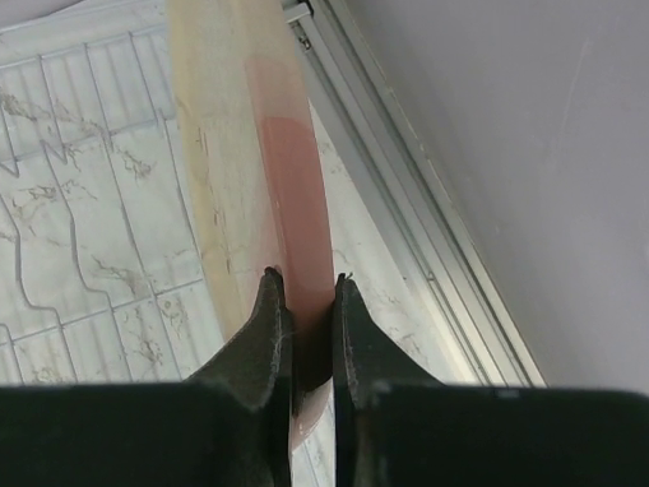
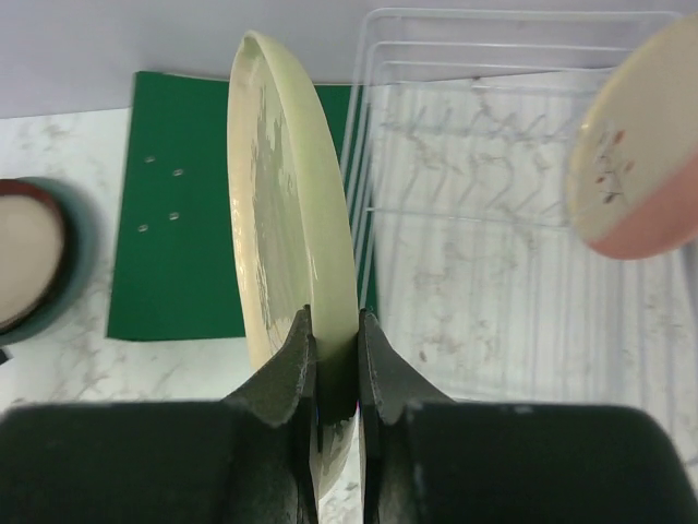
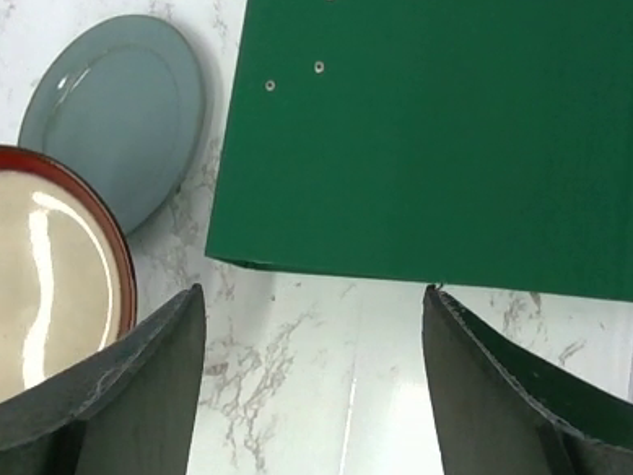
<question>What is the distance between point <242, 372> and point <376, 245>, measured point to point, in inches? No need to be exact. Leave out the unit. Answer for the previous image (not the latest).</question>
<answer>8</answer>
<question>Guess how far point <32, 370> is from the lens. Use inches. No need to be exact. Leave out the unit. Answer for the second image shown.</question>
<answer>20</answer>
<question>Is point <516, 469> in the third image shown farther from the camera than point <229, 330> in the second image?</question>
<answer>no</answer>
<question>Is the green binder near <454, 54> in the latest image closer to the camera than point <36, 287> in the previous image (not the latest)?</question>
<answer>yes</answer>
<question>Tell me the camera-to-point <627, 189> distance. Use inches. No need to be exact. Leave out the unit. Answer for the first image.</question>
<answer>9</answer>
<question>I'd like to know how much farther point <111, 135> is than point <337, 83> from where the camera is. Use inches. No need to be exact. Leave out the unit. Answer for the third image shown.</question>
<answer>7</answer>
